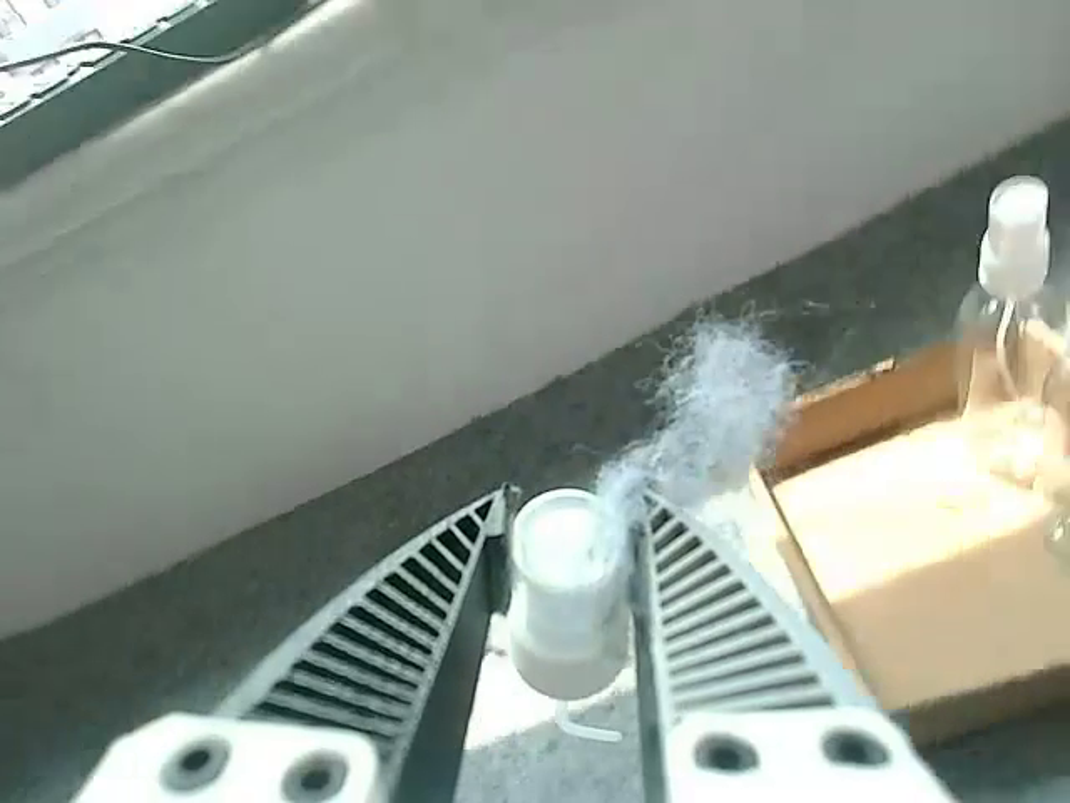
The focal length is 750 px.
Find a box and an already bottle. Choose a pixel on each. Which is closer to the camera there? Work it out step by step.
Box: at (927, 569), depth ≈ 34.1 cm
Already bottle: at (1012, 317), depth ≈ 30.0 cm
Comparison: 30.0 < 34.1
Closer: already bottle
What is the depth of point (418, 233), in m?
0.44
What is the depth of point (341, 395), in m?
0.50
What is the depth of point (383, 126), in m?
0.39
